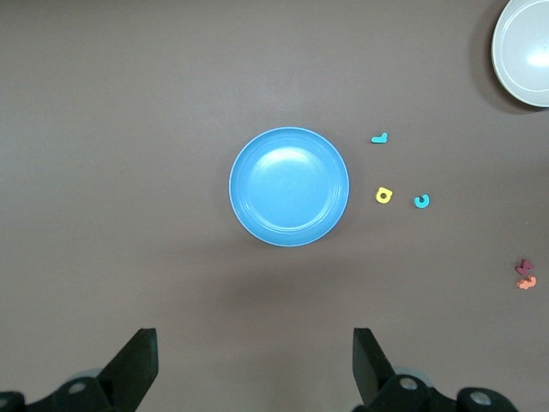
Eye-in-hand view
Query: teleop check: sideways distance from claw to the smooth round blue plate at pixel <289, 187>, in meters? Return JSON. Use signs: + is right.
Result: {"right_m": 0.030}
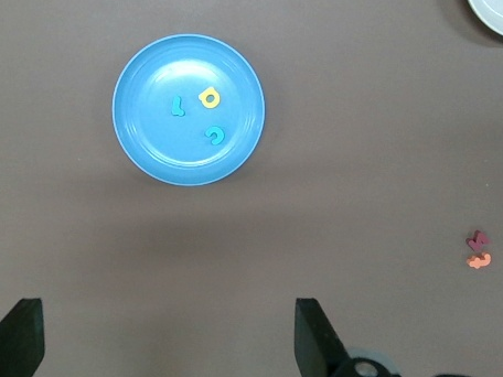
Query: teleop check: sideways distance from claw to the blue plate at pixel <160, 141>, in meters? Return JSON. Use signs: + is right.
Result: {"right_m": -0.040}
